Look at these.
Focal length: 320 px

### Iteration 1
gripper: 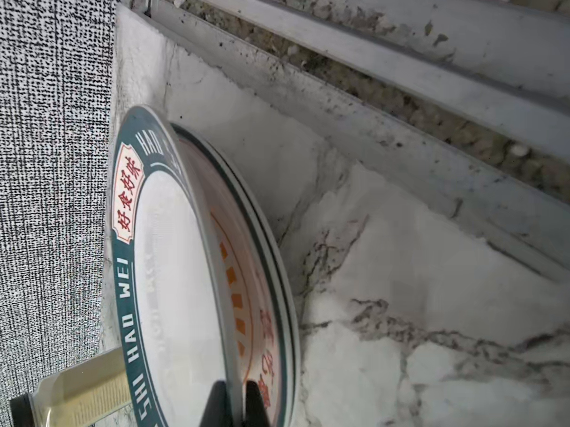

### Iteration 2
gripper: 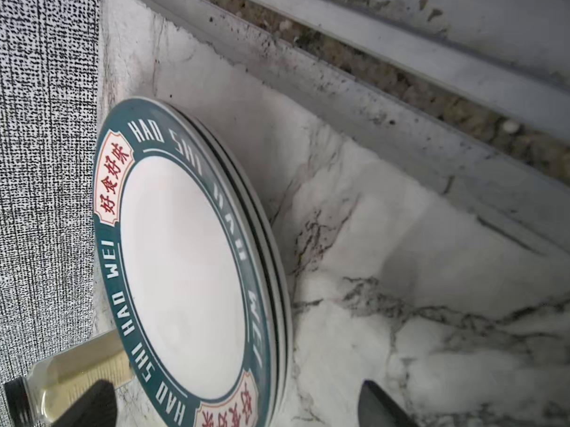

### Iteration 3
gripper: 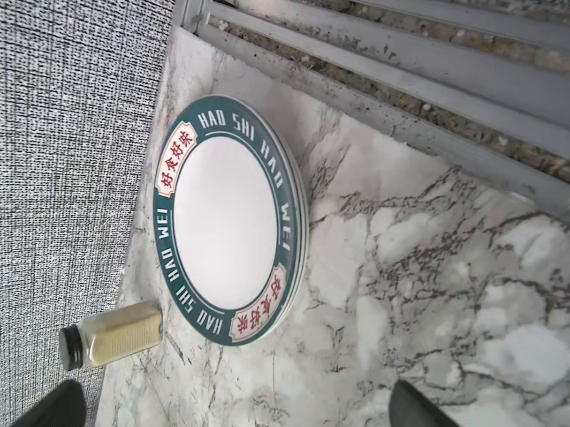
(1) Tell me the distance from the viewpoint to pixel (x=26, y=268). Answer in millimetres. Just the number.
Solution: 382
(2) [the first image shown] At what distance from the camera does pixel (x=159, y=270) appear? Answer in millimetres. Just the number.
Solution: 185
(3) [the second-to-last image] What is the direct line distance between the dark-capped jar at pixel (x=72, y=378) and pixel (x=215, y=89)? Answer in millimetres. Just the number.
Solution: 272
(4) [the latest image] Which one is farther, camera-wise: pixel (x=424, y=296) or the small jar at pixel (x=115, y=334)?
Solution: small jar at pixel (x=115, y=334)
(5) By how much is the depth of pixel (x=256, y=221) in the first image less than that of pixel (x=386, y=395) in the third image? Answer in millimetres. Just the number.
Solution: 77
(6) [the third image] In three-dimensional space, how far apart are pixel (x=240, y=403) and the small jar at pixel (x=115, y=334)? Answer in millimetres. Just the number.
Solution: 154
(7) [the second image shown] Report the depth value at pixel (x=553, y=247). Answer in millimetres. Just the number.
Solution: 83
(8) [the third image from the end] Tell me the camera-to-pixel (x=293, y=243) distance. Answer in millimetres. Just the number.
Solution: 133
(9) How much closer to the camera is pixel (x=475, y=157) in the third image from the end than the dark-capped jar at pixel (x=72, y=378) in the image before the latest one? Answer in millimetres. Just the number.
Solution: 150
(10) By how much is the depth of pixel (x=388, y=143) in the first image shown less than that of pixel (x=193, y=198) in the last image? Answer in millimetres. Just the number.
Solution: 168
